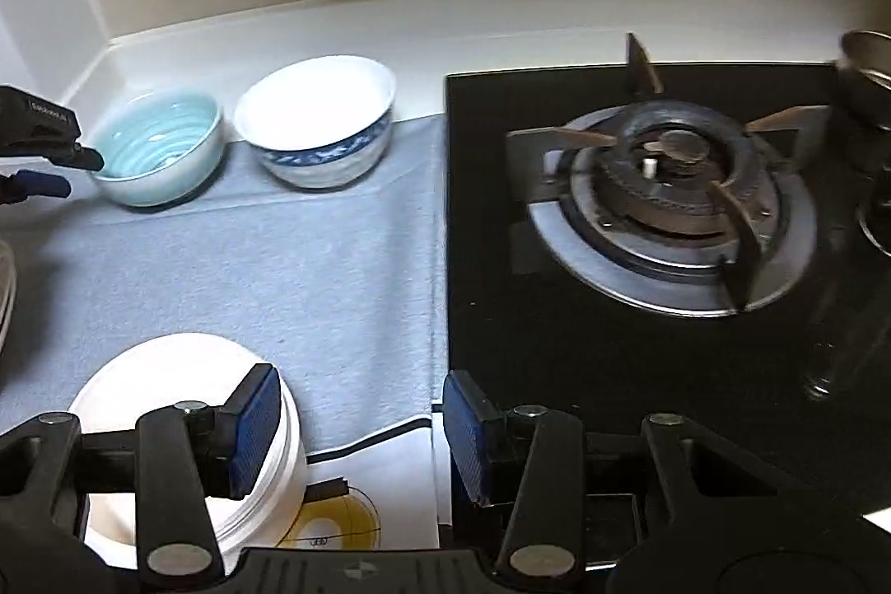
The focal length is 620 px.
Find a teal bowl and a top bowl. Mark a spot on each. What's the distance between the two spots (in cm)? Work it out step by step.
Teal bowl: pixel (160, 143), depth ≈ 49.5 cm
Top bowl: pixel (316, 121), depth ≈ 46.8 cm
Offset across the image ≈ 13.5 cm
Depth offset = 49.5 - 46.8 = 2.7 cm
Distance = √(offset across the image² + depth offset²) = √(13.5² + 2.7²) = 13.8 cm
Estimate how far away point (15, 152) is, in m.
0.34
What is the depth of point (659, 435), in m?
0.08
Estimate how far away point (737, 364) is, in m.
0.28
